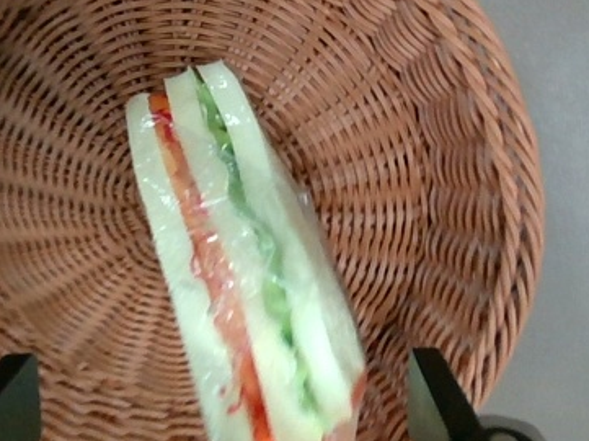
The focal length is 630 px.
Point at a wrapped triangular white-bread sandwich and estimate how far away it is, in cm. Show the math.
Location: (239, 275)
Endpoints: (169, 291), (324, 249)
Span in pixels = sqrt((324 - 169)^2 + (291 - 249)^2) = 161 px
Actual span ≈ 5.4 cm
Depth = focal length * actual span / span in pixels = 630 * 5.4 / 161 = 21.1 cm
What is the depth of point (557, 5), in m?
0.280
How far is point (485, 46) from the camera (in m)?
0.225
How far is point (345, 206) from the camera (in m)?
0.279
